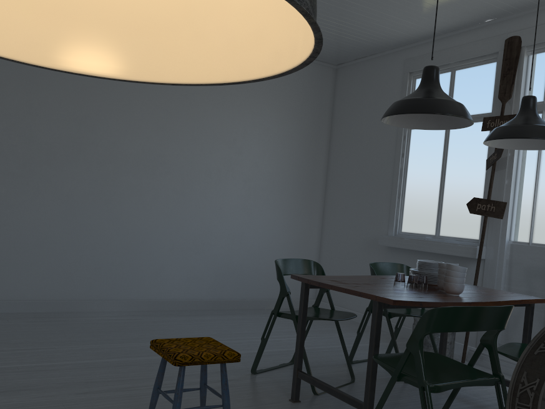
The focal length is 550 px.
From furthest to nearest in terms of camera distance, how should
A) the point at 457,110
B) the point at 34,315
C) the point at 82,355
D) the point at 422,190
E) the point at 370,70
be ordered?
the point at 370,70, the point at 422,190, the point at 34,315, the point at 82,355, the point at 457,110

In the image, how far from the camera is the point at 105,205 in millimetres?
6662

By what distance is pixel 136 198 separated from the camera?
6.87 metres

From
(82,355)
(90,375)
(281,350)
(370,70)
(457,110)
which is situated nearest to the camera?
(457,110)

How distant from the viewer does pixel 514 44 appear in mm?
5897

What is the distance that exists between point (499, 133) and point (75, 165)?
4.56 meters

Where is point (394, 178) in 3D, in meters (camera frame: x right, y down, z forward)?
(1.57, -0.34, 7.21)

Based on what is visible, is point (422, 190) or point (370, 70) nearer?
point (422, 190)

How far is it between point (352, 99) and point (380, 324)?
5.22 m

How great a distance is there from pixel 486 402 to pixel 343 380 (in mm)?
1151

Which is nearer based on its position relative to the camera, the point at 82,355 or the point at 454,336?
the point at 82,355

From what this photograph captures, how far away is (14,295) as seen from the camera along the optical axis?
20.1ft

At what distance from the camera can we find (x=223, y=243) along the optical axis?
754 cm

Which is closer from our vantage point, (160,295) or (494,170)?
(494,170)

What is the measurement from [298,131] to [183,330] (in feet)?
11.5

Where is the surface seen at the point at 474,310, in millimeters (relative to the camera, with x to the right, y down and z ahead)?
(1027, 539, 2836)

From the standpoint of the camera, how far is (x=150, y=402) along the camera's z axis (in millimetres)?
3250

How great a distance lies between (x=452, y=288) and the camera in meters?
3.80

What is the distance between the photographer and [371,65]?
25.6 ft

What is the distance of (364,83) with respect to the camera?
789cm

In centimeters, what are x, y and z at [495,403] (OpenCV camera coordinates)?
(181, 161, 449)

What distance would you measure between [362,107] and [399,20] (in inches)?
64.9

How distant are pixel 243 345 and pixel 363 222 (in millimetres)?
2822
